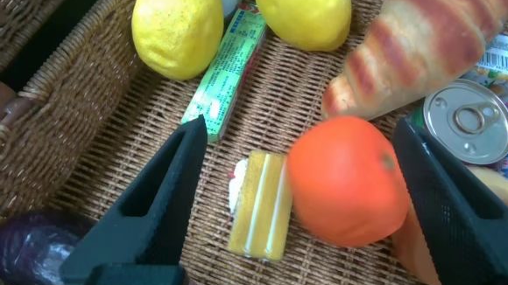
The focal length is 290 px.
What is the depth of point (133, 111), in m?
0.223
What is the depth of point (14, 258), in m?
0.141
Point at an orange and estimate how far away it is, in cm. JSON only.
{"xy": [351, 198], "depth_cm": 14.1}
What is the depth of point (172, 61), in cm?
19.2
